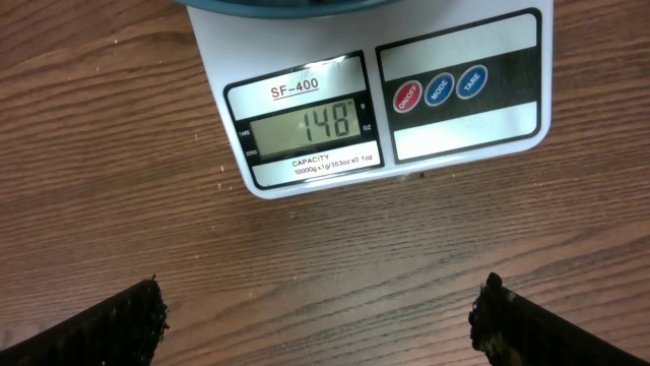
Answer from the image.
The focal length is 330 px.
nearer the camera? point x=626, y=55 or point x=24, y=199 -> point x=626, y=55
What depth does the camera see point x=338, y=322 at (centimeters)? No need to be exact. Leave out the unit. -> 21
Q: distance between point x=24, y=199 and point x=45, y=136 (centimeters)? No need to be exact. Leave out the unit. -> 5
